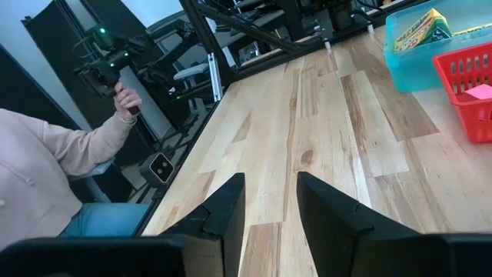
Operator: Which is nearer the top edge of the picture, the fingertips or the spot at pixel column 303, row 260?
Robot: the fingertips
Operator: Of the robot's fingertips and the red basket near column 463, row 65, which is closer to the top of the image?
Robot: the red basket near column 463, row 65
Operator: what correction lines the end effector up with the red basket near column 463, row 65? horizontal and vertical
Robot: right: 9.5 inches and up: 1.4 inches
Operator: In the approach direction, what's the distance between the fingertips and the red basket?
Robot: around 8.2 inches
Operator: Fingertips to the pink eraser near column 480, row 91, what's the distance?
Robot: around 11.9 inches
